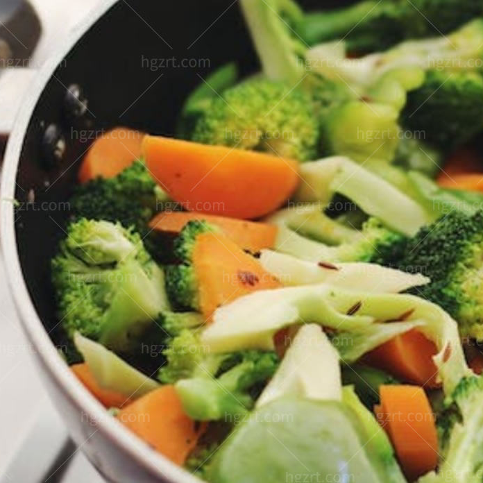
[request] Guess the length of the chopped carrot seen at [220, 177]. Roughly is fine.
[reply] 0.04 m
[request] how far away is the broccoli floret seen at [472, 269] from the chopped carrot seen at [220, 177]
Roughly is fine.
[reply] 0.08 m
